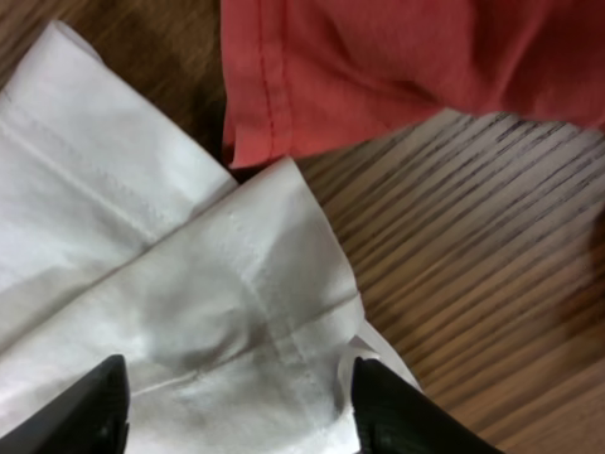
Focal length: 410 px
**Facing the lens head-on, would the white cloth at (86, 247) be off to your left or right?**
right

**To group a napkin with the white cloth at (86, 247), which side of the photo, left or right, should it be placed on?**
left

